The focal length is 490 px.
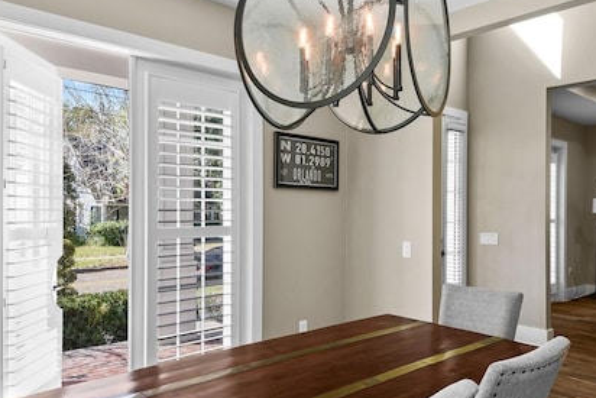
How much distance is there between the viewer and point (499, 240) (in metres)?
4.89

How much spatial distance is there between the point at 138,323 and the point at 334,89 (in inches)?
83.7

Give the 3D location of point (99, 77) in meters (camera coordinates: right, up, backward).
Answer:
(-1.95, 1.20, -5.02)

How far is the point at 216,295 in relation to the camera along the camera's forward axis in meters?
3.25

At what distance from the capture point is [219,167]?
3245 mm

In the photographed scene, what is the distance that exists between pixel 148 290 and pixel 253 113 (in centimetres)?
134

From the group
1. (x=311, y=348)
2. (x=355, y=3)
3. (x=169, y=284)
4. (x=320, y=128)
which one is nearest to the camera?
(x=355, y=3)

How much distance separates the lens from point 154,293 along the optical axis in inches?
117

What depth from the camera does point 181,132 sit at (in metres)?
3.09

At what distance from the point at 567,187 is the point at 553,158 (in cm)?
50

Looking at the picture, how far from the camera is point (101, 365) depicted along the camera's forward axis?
4865 mm

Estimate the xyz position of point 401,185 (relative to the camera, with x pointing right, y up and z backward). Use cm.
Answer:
(82, 10, -377)

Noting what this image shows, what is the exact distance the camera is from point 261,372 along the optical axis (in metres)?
1.78

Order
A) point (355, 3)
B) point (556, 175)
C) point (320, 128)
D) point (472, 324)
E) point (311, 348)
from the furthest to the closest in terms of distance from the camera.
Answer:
point (556, 175) → point (320, 128) → point (472, 324) → point (311, 348) → point (355, 3)

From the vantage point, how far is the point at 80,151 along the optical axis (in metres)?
5.63

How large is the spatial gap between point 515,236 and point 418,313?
5.84 feet

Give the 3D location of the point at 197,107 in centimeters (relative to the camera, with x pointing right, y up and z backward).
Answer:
(-63, 58, -318)

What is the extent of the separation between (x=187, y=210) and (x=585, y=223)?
21.5 ft

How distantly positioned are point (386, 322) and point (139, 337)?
56.9 inches

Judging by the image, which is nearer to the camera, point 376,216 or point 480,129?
point 376,216

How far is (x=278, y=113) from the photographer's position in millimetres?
1755

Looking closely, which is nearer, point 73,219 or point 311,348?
point 311,348

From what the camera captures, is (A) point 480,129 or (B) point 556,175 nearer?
(A) point 480,129
